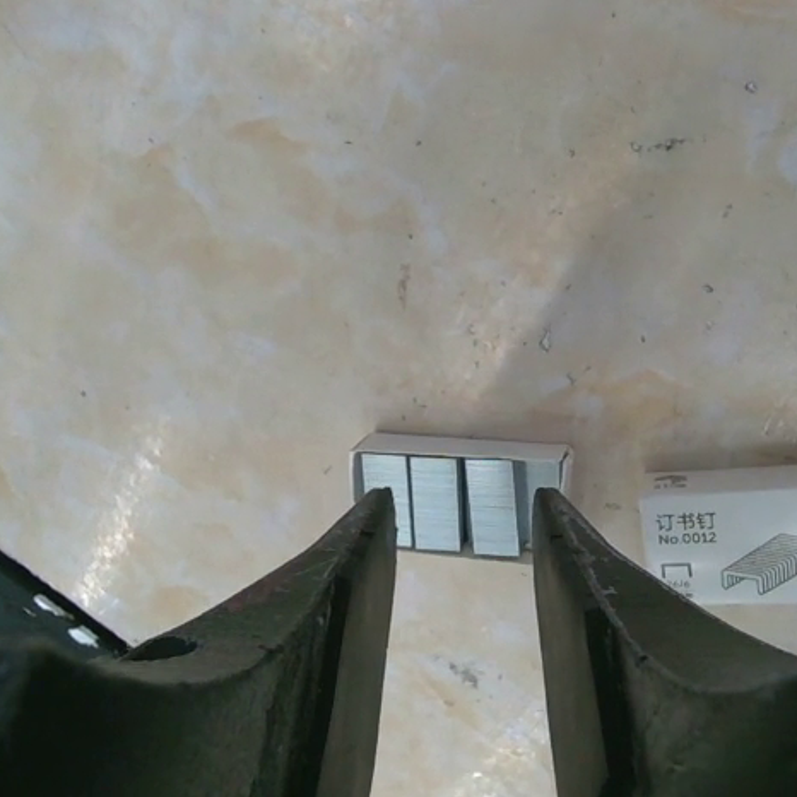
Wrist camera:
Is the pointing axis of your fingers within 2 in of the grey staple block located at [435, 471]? yes
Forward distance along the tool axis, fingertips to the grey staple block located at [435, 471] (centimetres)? 2.8 cm
